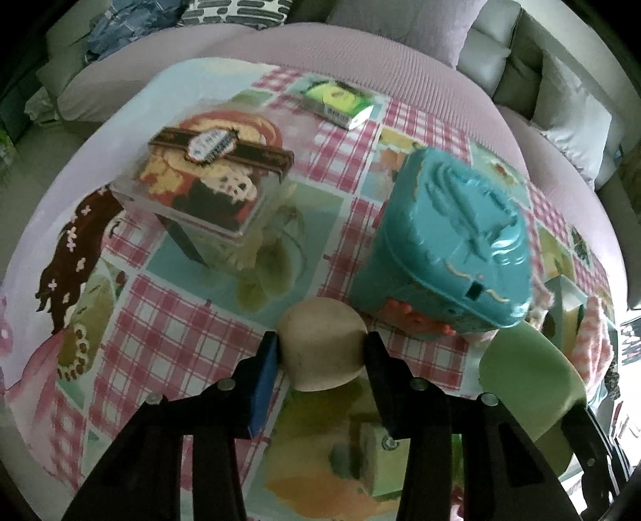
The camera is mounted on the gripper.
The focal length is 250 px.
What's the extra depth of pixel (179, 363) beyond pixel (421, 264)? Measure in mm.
47 mm.
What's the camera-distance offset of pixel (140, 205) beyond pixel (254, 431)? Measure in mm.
36 mm.
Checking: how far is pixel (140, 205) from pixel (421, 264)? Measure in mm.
138 mm.
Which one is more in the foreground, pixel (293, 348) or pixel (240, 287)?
Pixel (293, 348).
